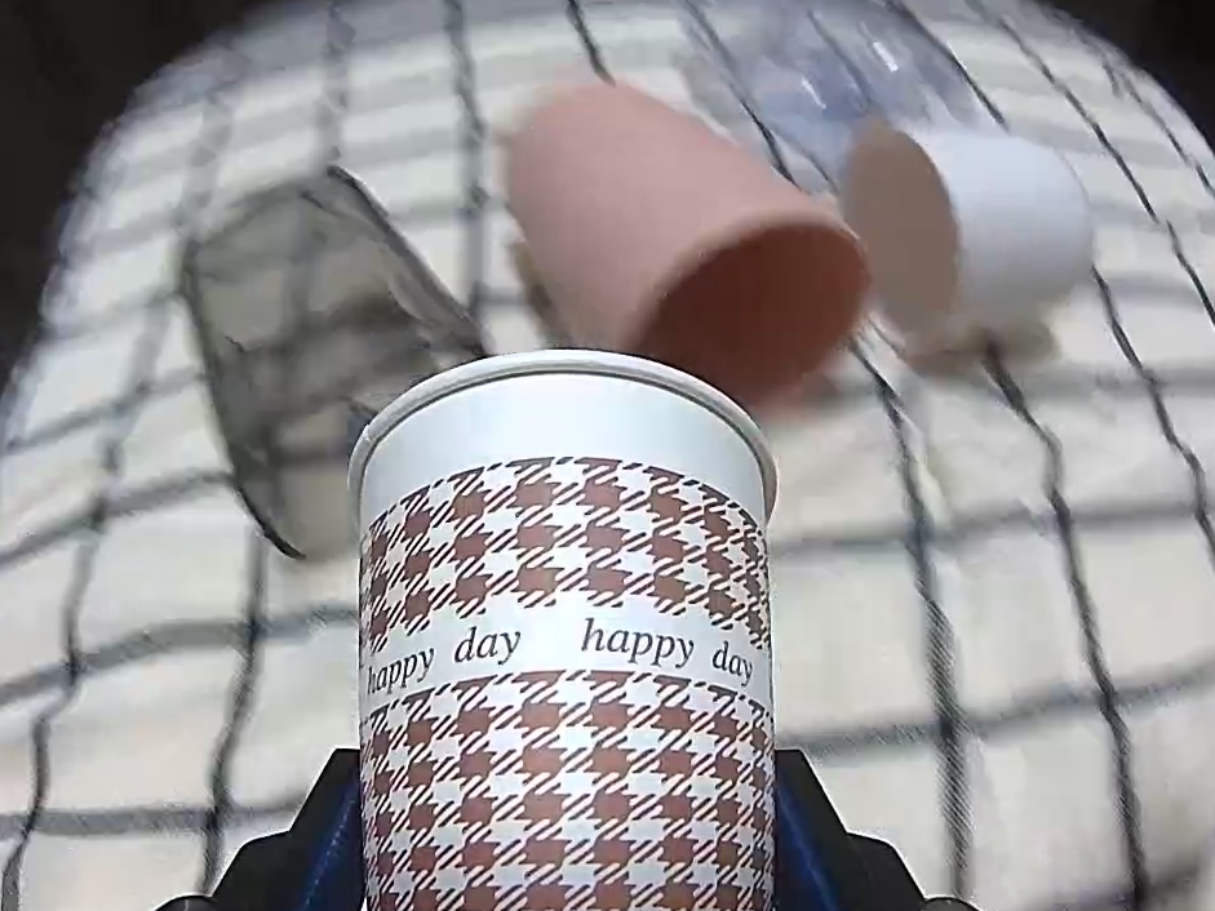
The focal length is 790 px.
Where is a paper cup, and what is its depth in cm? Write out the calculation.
Position in the image: (563, 515)
Edge pixels: (362, 730), (771, 730)
Size in the image = 771 - 362 = 409 px
Physical size: about 5.3 cm
Distance from the camera = focal length * physical size / size in the image = 790 * 5.3 / 409 = 10.2 cm
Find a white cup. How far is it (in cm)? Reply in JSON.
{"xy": [972, 225], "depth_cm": 17.0}
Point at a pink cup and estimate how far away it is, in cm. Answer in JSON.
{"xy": [672, 248], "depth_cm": 15.5}
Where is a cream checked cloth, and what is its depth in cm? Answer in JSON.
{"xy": [1130, 638], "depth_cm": 17.6}
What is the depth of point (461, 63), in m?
0.32
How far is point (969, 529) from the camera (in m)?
0.19
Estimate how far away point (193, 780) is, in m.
0.18
